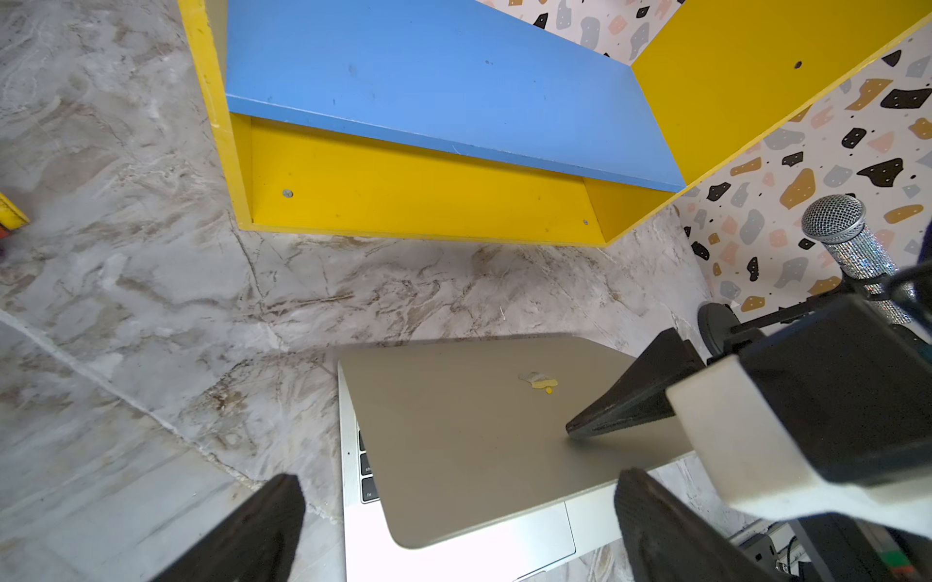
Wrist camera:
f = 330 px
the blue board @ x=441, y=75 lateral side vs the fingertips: left
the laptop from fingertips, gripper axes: 0.2 inches right / 2.3 inches down / 1.5 inches forward
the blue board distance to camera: 11.3 inches
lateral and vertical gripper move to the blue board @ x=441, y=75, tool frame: 0.6 inches left / 4.9 inches up
